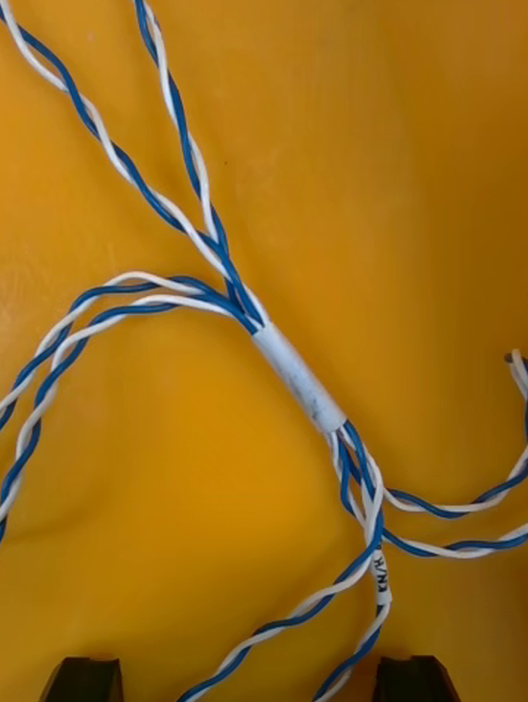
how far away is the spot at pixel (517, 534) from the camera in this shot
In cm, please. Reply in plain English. The range from the camera to the spot at pixel (517, 534) is 8.6 cm.
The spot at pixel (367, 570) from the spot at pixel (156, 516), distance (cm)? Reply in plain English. A string stretched from the spot at pixel (367, 570) to the spot at pixel (156, 516) would measure 3.7 cm.
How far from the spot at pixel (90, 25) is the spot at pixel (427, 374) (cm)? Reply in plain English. A string stretched from the spot at pixel (427, 374) to the spot at pixel (90, 25) would measure 7.3 cm.
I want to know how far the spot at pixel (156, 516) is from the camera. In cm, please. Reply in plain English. The distance from the camera to the spot at pixel (156, 516) is 9.4 cm.
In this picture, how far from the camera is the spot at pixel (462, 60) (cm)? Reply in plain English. Measured from the camera, the spot at pixel (462, 60) is 8.9 cm away.
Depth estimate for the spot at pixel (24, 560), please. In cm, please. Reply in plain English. In this image, the depth of the spot at pixel (24, 560) is roughly 9.4 cm.
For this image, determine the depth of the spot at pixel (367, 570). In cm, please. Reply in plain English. The range from the camera to the spot at pixel (367, 570) is 9.7 cm.
